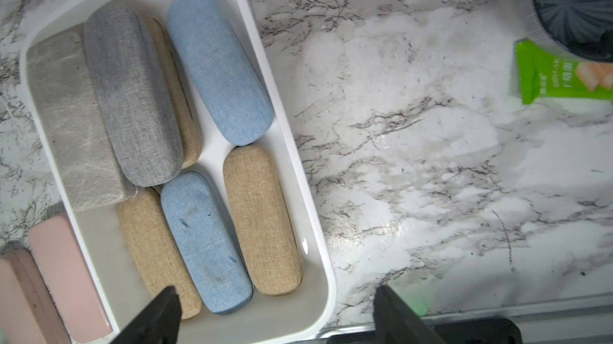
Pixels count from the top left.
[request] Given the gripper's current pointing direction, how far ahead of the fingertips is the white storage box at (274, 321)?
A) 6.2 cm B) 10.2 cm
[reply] B) 10.2 cm
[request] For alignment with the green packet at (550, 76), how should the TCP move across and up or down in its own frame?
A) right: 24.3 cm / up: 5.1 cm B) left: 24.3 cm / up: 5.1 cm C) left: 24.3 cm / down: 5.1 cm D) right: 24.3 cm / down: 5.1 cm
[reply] A) right: 24.3 cm / up: 5.1 cm
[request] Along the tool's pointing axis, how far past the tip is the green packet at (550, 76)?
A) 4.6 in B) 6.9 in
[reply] B) 6.9 in
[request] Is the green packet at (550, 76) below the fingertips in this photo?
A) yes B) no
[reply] B) no
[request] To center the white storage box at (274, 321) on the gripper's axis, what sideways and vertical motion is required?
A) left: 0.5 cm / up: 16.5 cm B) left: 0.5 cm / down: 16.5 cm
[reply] B) left: 0.5 cm / down: 16.5 cm
